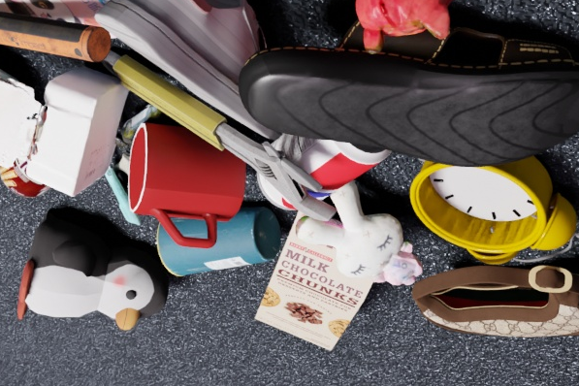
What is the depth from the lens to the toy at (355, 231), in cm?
84.2
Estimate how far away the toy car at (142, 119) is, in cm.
87.9
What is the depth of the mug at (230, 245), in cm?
98.1
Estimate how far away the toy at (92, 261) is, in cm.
114.5
